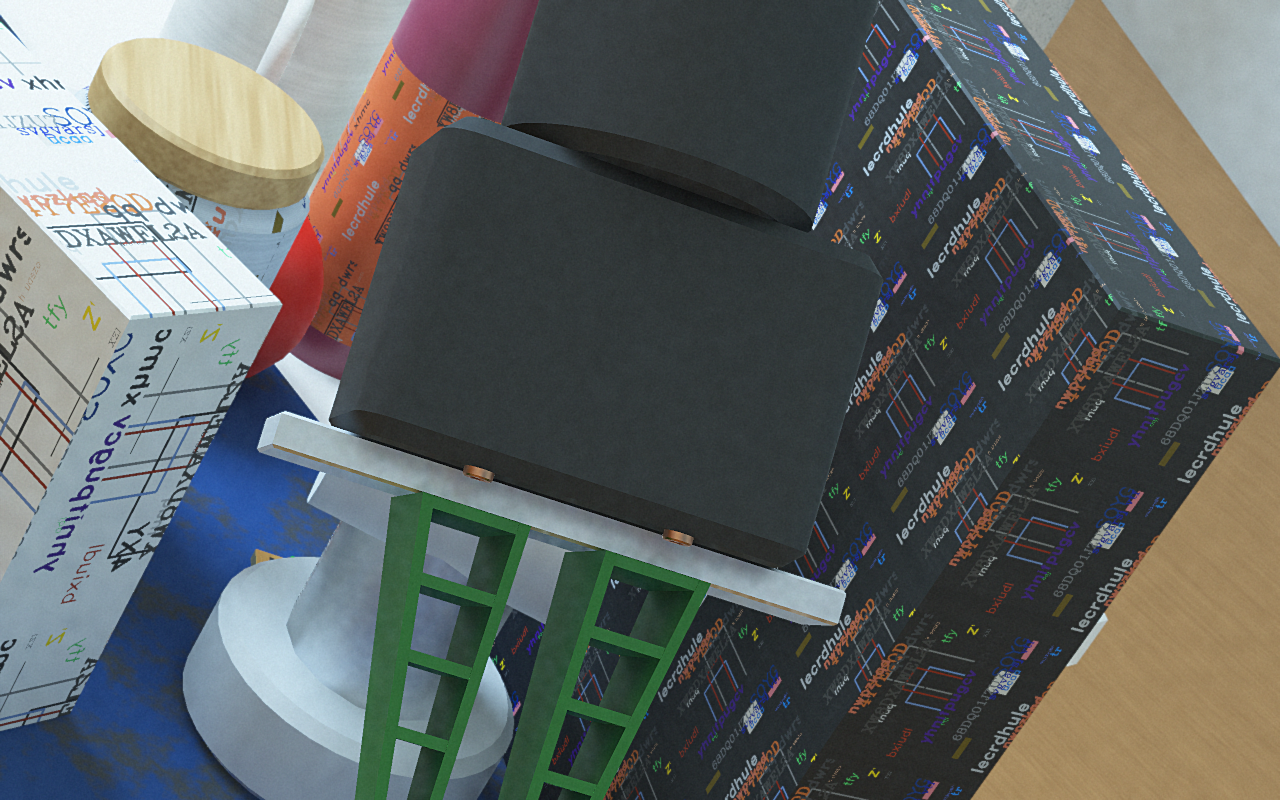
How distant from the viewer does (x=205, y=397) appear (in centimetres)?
79.1

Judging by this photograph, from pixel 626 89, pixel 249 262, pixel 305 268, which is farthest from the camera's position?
pixel 305 268

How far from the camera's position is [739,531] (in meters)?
0.460

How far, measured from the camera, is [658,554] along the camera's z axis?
0.467 metres

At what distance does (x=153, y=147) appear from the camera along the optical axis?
0.847 metres

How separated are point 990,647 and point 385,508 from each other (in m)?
0.177

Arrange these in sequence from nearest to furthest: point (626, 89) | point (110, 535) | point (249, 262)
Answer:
point (626, 89)
point (110, 535)
point (249, 262)

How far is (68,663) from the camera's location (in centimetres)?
83.3

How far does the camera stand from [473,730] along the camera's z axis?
0.884m

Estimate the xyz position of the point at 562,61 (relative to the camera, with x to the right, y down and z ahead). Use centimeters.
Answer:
(-1.2, -5.4, 46.2)

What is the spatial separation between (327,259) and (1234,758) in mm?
2174

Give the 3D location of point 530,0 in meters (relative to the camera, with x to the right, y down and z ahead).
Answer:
(-0.039, -0.142, 1.033)

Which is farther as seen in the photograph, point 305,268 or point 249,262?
point 305,268

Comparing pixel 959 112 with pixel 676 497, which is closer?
pixel 676 497

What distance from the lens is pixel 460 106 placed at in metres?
1.040

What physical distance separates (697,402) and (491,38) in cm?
58.9

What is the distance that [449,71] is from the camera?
3.399 ft

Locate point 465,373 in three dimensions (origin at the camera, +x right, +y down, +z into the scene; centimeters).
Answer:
(-2.7, -0.4, 45.0)

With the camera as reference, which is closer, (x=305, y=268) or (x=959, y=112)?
(x=959, y=112)

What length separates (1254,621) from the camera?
11.107 ft

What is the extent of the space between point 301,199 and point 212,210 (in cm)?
4.0

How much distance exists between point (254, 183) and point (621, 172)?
1.349 feet

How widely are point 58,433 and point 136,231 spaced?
0.196 ft
